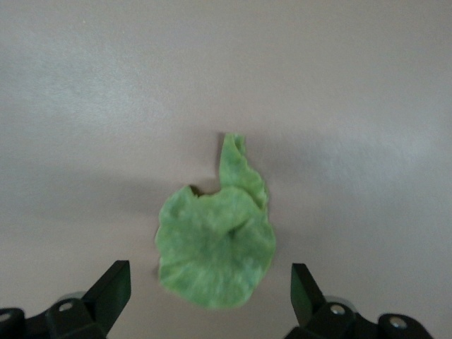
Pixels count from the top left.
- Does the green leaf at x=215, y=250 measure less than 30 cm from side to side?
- Yep.
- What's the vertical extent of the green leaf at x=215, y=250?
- 2.0 cm.
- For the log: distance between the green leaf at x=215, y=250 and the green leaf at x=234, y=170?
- 7.4 cm.
